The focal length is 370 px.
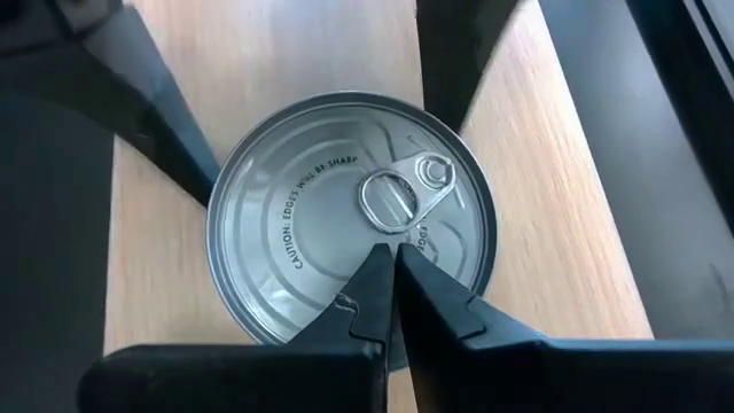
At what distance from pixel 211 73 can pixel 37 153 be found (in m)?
0.101

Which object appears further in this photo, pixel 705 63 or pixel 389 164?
pixel 705 63

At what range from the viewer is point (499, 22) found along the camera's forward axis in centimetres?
10.9

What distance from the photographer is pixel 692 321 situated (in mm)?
182

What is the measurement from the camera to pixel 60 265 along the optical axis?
0.163m

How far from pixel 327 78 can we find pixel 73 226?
0.133m

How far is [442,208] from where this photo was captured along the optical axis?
111mm

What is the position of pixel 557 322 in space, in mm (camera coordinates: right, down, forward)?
(70, 42, 135)

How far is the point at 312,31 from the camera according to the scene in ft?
0.521

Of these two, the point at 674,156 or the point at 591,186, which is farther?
the point at 674,156

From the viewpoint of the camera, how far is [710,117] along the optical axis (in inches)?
8.39

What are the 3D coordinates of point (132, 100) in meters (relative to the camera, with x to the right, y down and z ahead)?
(-0.059, -0.027, 0.092)

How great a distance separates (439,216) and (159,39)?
13.5 cm

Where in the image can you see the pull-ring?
(395,197)

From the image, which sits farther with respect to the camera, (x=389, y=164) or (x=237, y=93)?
(x=237, y=93)

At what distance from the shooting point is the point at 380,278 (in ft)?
0.273

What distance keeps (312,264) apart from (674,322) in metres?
0.189

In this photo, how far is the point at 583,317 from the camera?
13.6cm
